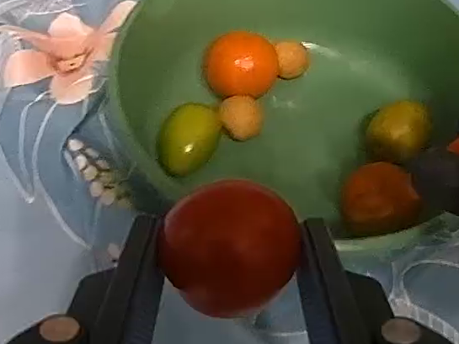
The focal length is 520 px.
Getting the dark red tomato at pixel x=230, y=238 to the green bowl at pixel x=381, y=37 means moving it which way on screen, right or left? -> right
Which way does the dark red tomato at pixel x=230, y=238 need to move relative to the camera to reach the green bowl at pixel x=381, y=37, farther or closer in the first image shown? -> farther
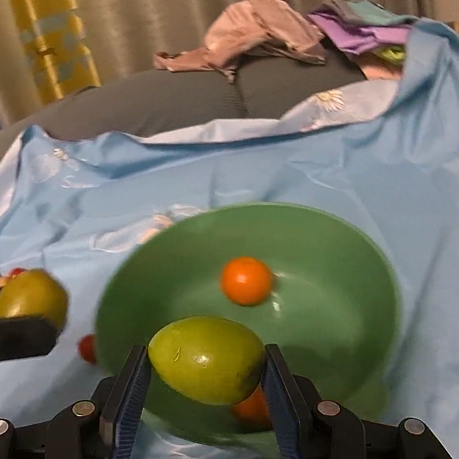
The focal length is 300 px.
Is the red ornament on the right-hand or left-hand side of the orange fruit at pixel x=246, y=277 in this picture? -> left
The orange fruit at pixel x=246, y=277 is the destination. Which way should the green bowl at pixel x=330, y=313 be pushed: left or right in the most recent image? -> left
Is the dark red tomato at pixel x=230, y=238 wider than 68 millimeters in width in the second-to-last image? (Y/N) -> N
